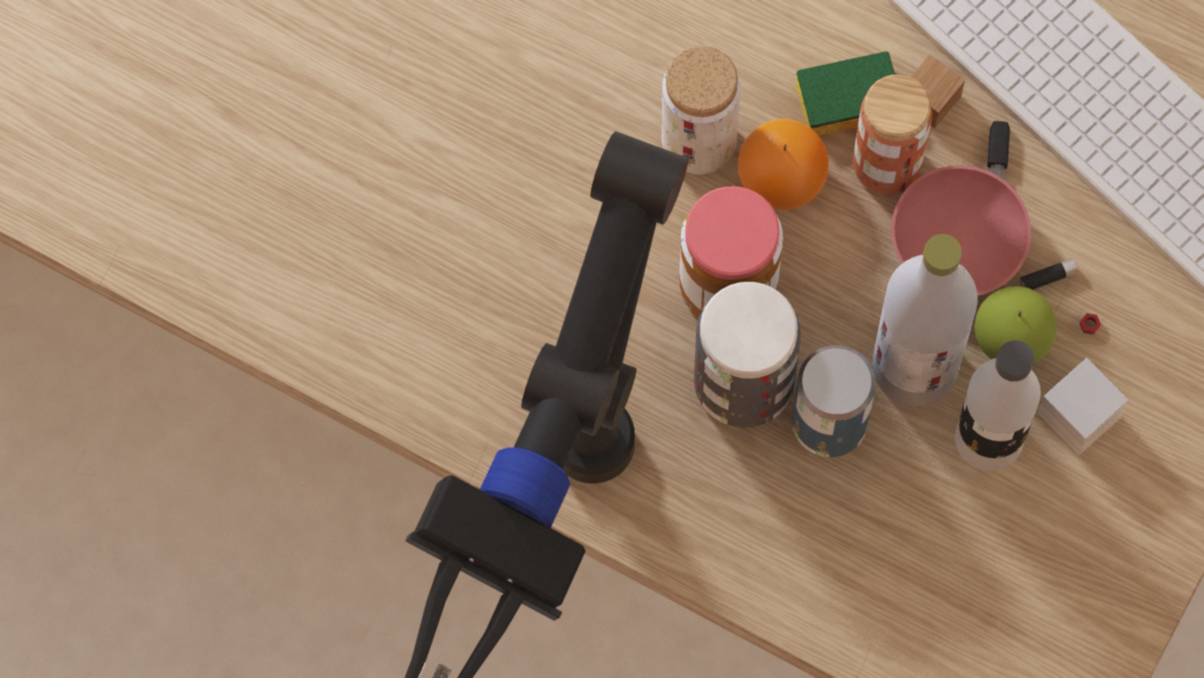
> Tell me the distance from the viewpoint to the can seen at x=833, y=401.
9.9 ft
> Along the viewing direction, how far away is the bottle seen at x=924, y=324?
9.7 ft
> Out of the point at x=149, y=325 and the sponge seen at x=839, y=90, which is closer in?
the sponge seen at x=839, y=90
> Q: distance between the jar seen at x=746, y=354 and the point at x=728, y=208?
0.4 ft
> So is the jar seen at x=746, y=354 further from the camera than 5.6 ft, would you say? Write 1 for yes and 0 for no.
1
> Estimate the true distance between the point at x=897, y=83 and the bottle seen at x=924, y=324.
0.8 ft
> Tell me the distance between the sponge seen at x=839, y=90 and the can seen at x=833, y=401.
1.1 ft
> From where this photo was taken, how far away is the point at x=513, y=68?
10.6 ft
